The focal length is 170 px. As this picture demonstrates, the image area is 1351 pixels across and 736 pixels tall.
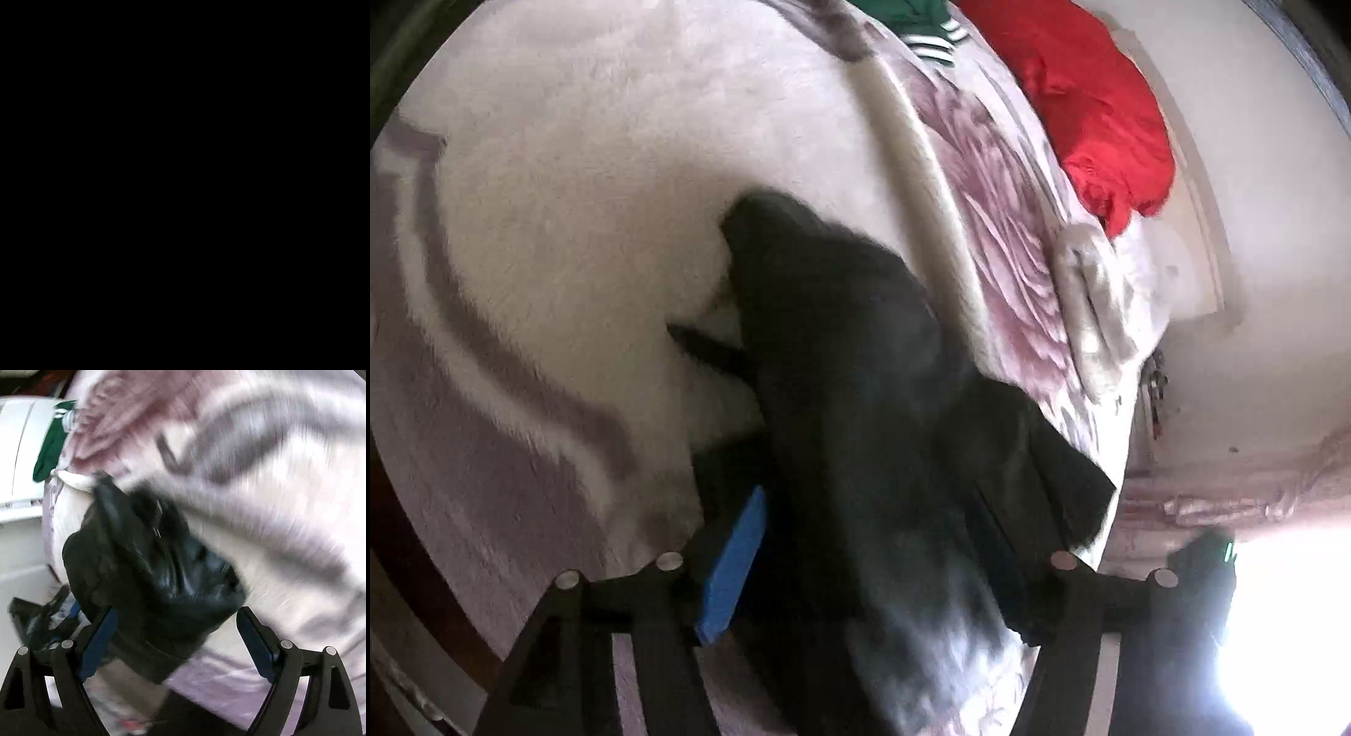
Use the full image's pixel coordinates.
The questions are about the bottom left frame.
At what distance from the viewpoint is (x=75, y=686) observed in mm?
41

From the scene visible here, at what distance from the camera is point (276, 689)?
1.61 inches

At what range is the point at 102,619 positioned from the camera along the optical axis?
9.2cm

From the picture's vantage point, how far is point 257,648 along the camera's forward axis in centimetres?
7.6

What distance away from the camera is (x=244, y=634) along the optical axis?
0.311ft

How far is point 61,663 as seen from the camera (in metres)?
0.051

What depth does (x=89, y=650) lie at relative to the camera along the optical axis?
0.221 feet
